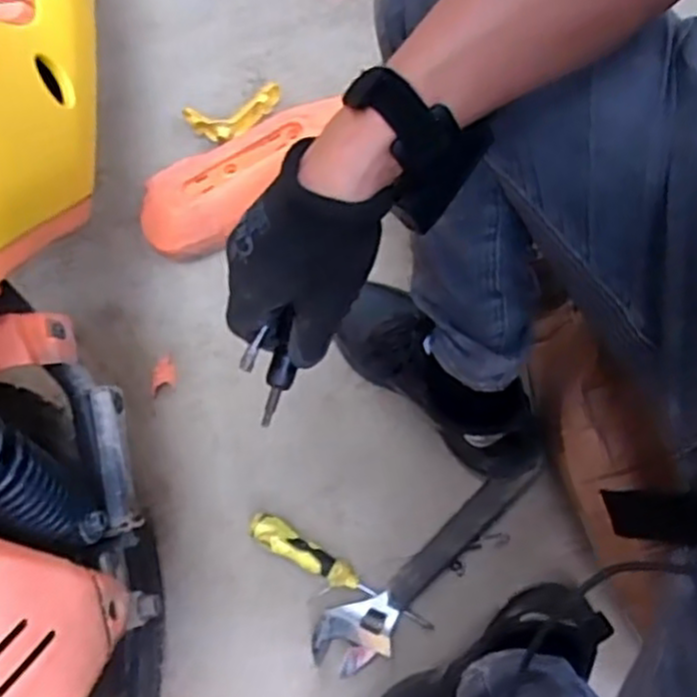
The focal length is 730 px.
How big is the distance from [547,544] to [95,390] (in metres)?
0.472

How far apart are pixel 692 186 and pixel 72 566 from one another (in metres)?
0.445

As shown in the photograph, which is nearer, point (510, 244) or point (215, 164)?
point (510, 244)

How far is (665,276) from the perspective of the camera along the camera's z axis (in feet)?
1.453

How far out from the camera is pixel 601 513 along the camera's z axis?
60.9 cm

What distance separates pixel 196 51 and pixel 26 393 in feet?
1.730

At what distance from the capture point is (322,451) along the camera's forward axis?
2.568 ft

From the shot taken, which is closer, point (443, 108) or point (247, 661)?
point (443, 108)

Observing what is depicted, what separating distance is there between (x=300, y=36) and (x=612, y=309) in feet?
2.050

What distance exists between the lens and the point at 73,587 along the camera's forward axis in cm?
46.0

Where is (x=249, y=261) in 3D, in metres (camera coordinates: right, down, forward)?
(-0.054, -0.047, 0.395)

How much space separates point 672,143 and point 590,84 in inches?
2.29

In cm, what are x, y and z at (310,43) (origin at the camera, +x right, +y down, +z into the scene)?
(-4.8, -38.6, 91.9)

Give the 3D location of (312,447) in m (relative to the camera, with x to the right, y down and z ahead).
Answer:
(-0.038, 0.107, 0.785)

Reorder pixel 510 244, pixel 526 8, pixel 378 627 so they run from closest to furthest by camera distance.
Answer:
pixel 526 8 → pixel 510 244 → pixel 378 627

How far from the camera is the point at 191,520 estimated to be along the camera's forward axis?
2.494ft

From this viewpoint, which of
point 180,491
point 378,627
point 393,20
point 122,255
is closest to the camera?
point 393,20

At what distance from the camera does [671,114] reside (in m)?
0.415

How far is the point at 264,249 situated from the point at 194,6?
71.1 centimetres

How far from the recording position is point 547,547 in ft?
2.434

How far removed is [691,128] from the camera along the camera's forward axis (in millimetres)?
416

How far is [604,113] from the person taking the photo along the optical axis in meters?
0.418

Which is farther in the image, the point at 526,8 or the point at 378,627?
the point at 378,627
